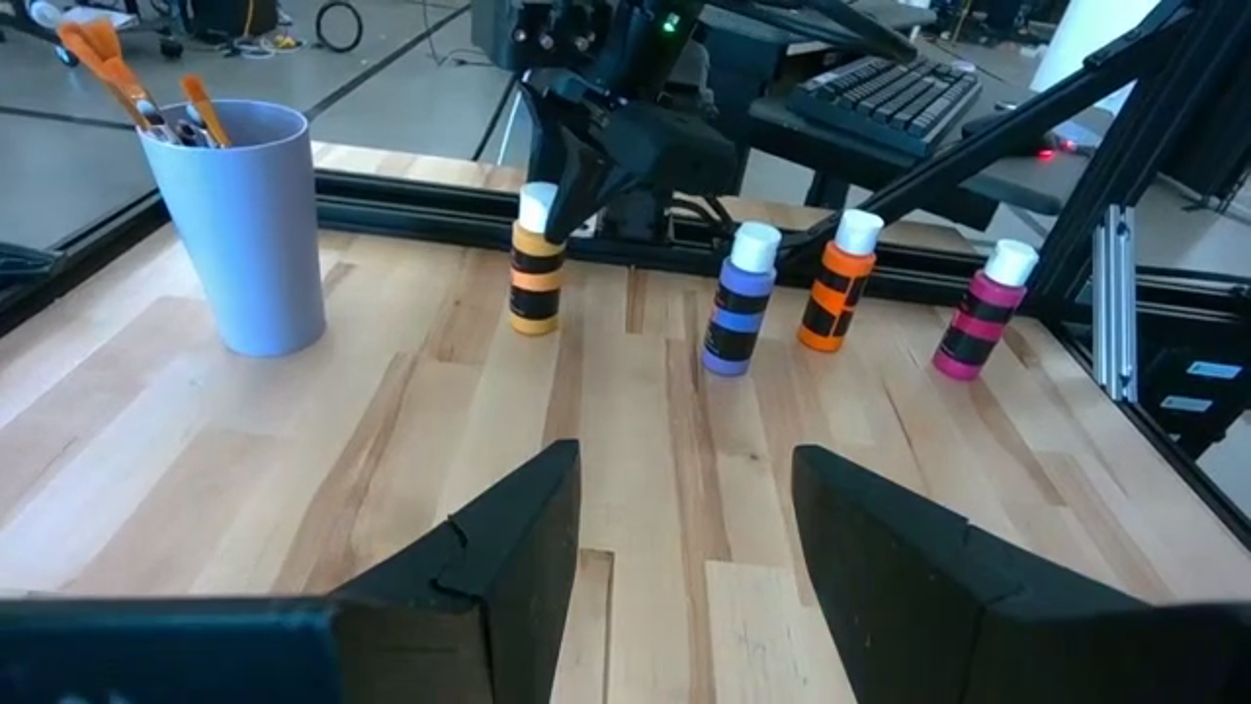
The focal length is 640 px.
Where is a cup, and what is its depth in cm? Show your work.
Position in the image: (241, 223)
Edges: (189, 253), (315, 201)
Apparent size = √((315 − 189)² + (253 − 201)²) = 136 px
Physical size ≈ 6.9 cm
Distance = focal length × physical size ÷ apparent size = 640 × 6.9 ÷ 136 = 32.5 cm
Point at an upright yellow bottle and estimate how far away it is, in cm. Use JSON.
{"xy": [534, 263], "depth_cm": 39.8}
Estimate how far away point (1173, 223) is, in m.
2.99
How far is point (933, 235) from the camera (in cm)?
65.6
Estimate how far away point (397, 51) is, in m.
3.95
